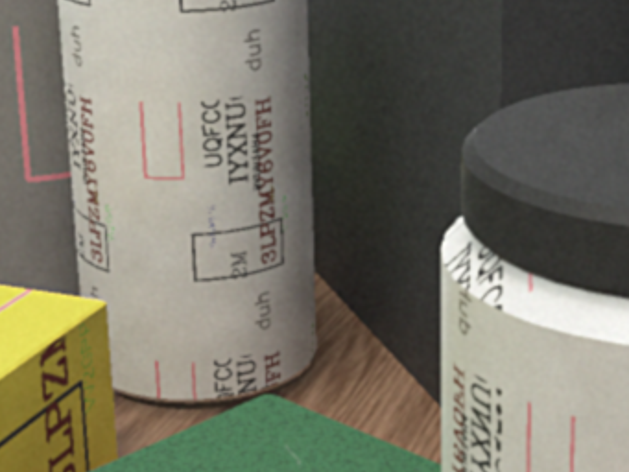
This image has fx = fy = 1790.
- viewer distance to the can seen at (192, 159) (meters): 0.47
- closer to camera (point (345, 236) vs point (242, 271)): point (242, 271)
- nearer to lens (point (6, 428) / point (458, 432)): point (458, 432)
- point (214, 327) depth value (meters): 0.48
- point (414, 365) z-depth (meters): 0.51
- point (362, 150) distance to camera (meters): 0.53
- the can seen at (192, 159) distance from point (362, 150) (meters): 0.08
